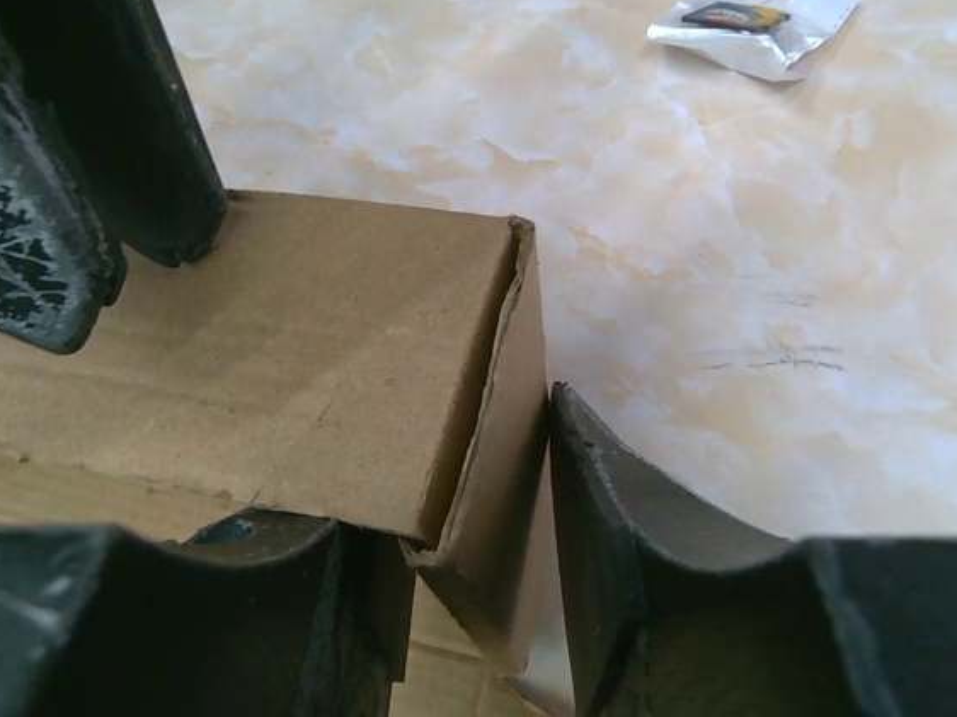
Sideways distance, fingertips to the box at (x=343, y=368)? left 0.7 inches
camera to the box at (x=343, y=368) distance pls about 3.5 inches
